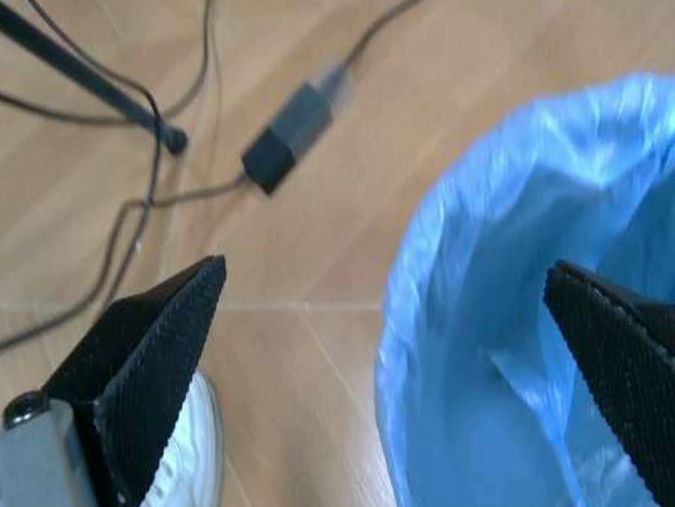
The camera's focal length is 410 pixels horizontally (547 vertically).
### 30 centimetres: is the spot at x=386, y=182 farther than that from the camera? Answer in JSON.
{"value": true}

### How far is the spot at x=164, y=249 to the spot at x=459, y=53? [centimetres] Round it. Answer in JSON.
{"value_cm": 46}

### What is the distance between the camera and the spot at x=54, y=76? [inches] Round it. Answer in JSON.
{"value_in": 29}

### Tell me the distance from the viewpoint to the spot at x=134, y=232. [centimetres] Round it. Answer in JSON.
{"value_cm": 59}

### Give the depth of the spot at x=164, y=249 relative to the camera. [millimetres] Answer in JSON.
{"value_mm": 564}

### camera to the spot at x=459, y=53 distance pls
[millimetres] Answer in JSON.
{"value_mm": 558}

